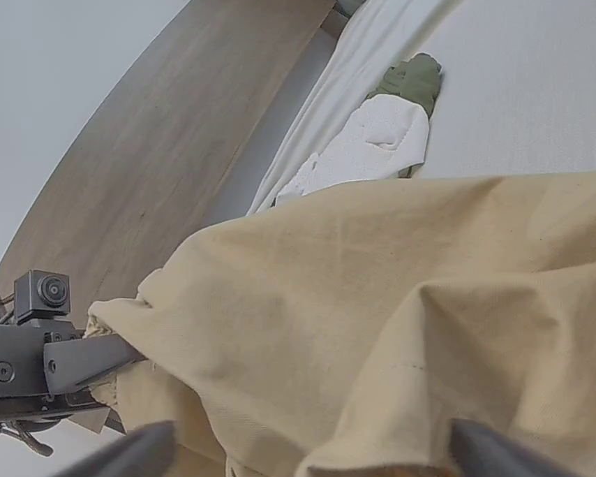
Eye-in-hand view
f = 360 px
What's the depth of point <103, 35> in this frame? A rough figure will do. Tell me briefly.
Somewhere near 0.93 metres.
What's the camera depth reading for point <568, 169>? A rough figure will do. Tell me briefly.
Around 0.16 metres.
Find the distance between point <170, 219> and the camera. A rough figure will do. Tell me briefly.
Maybe 0.86 metres.
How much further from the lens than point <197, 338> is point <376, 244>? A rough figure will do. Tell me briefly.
0.03 metres, approximately.
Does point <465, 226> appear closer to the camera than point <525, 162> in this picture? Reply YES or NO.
YES
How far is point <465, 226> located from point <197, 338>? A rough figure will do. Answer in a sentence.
The distance is about 0.12 metres.
